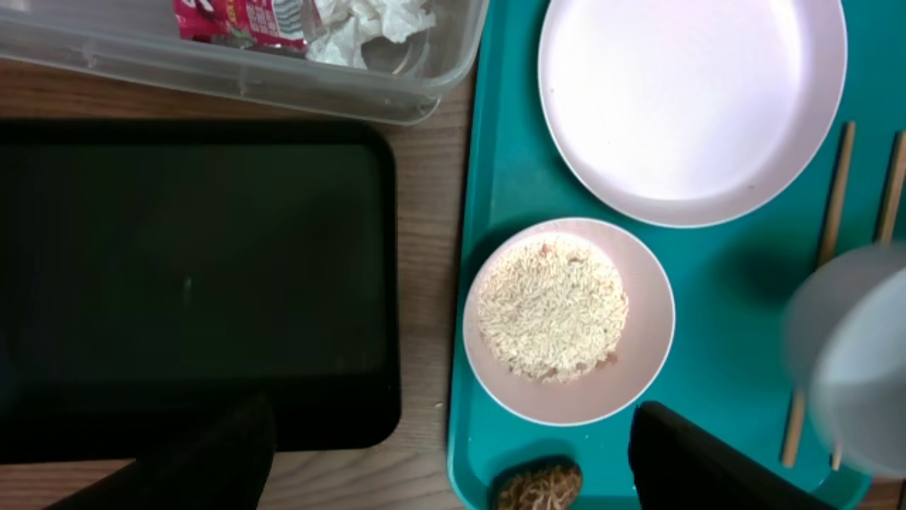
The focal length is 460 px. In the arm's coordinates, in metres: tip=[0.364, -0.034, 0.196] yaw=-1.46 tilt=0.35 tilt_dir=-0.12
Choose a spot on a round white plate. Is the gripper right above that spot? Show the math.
Round white plate: pixel (694, 84)
Spot straight below the gripper: (427, 271)
Offset right in the picture ≈ 0.164 m
Offset up in the picture ≈ 0.120 m
Picture right, in the arm's axes = (cos(yaw), sin(yaw)) = (cos(-1.46), sin(-1.46)) = (0.111, -0.994)
Picture up, in the arm's axes = (-sin(yaw), cos(yaw)) = (0.994, 0.111)
Move = offset right * picture right + offset up * picture up = 0.164 * (0.111, -0.994) + 0.120 * (0.994, 0.111) = (0.137, -0.150) m
Target = tip + move = (0.364, -0.034) + (0.137, -0.150) = (0.501, -0.184) m
Length of the move = sqrt(0.137^2 + (-0.150)^2) = 0.203 m
Lined up (within 0.02 m)? 0.203 >= 0.02, so no
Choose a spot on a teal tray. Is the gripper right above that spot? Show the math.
Teal tray: pixel (738, 264)
Spot straight below the gripper: (427, 271)
Offset right in the picture ≈ 0.208 m
Offset up in the picture ≈ 0.006 m
Picture right, in the arm's axes = (cos(yaw), sin(yaw)) = (cos(-1.46), sin(-1.46)) = (0.111, -0.994)
Picture up, in the arm's axes = (-sin(yaw), cos(yaw)) = (0.994, 0.111)
Move = offset right * picture right + offset up * picture up = 0.208 * (0.111, -0.994) + 0.006 * (0.994, 0.111) = (0.029, -0.206) m
Target = tip + move = (0.364, -0.034) + (0.029, -0.206) = (0.393, -0.240) m
Length of the move = sqrt(0.029^2 + (-0.206)^2) = 0.208 m
Lined up (within 0.02 m)? 0.208 >= 0.02, so no
